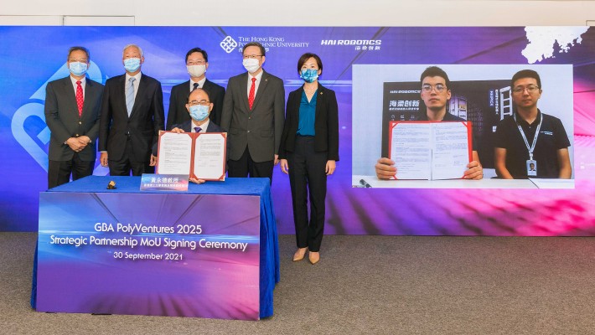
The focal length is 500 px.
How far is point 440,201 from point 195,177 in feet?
9.00

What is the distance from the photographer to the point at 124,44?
477 centimetres

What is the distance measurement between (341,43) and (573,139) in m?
2.38

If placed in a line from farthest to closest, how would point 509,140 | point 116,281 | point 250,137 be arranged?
point 509,140 → point 250,137 → point 116,281

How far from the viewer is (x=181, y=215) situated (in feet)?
8.86

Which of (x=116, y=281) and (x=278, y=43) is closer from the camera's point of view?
(x=116, y=281)

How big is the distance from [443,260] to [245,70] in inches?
95.9

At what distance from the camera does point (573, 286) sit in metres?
3.35

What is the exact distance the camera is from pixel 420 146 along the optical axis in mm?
4758

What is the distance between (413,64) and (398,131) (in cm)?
66

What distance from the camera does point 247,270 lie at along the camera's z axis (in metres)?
2.68

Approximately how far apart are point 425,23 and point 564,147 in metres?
1.82

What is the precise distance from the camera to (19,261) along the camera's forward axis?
3779 millimetres

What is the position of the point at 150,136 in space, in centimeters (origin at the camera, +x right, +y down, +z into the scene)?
(-118, -25, 403)

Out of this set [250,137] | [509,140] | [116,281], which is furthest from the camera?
[509,140]

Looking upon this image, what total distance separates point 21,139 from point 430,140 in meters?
3.88

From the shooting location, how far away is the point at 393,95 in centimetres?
479

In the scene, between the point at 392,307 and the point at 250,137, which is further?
the point at 250,137

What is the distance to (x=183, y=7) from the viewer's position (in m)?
5.11

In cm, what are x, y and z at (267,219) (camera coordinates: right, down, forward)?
(-17, 30, 290)

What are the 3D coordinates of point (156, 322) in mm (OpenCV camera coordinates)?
(-754, 830, 2680)

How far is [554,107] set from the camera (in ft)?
15.6

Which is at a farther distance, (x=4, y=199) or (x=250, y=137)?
(x=4, y=199)
